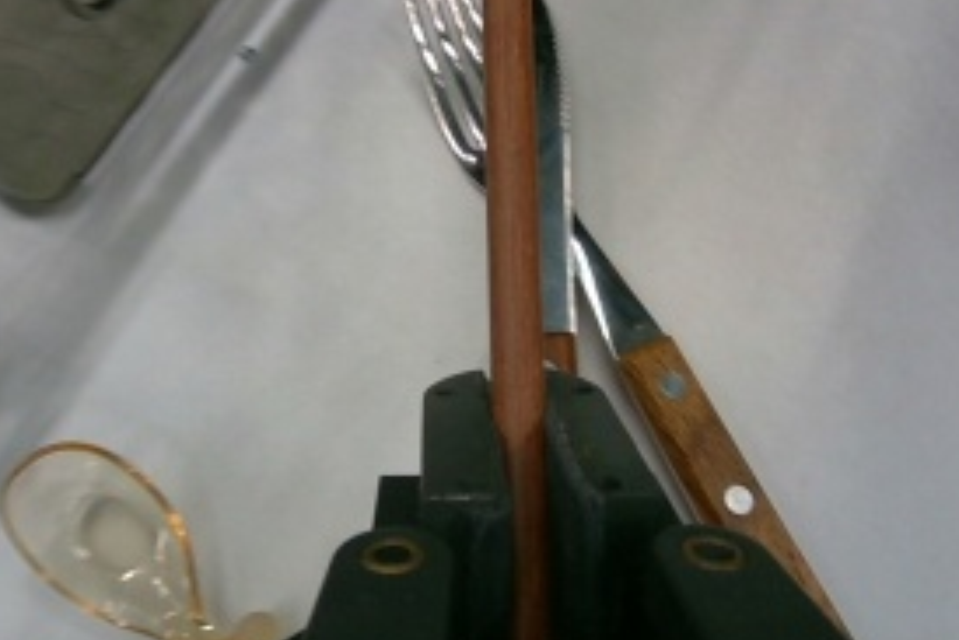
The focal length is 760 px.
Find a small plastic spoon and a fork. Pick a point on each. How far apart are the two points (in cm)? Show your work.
Small plastic spoon: at (96, 529), depth ≈ 15.8 cm
Fork: at (446, 26), depth ≈ 20.1 cm
Offset across the image ≈ 14.5 cm
Depth offset = 20.1 - 15.8 = 4.3 cm
Straight-line distance = √(offset across the image² + depth offset²) = √(14.5² + 4.3²) = 15.1 cm
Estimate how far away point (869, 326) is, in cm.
18.0
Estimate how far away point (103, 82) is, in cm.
17.1
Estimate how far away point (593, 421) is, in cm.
9.3
